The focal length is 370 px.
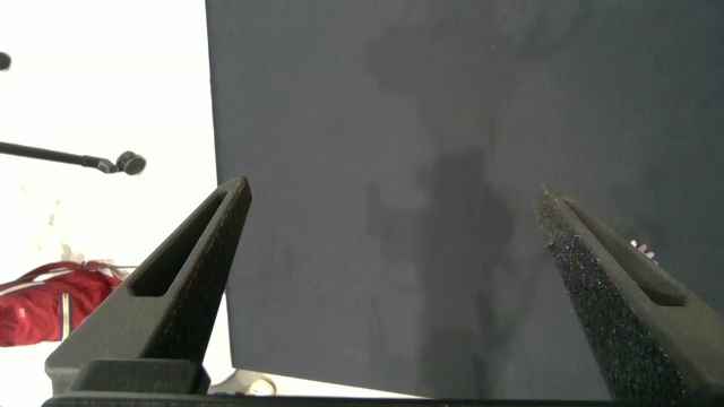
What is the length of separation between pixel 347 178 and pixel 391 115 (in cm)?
7.4

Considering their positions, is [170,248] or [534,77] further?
[534,77]

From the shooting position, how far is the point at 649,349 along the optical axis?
72mm

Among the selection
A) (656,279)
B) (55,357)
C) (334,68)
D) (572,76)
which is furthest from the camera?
(334,68)

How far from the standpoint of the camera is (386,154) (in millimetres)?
351

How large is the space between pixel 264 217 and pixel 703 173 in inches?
15.46

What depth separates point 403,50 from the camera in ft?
1.092

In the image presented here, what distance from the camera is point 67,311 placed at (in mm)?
1019

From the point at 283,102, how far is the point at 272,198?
0.327 ft

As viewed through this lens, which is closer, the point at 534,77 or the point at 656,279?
the point at 656,279

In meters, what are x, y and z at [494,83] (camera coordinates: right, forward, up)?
(0.116, 0.318, 0.104)

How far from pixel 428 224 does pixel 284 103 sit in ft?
0.611

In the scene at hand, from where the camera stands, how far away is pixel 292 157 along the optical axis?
0.376 m

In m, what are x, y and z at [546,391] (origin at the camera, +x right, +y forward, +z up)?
(0.176, 0.346, -0.180)

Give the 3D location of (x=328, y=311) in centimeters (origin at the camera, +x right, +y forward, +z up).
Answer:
(-3.5, 39.3, -11.6)

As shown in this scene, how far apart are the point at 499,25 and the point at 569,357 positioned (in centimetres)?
30.5

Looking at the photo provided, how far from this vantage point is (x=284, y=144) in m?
0.375

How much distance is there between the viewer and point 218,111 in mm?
388

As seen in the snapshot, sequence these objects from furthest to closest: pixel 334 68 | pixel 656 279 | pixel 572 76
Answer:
pixel 334 68, pixel 572 76, pixel 656 279

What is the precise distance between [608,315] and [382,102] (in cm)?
28.8

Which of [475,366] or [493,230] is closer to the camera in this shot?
[493,230]

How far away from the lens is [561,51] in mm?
302

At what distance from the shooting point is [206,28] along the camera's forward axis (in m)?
0.381
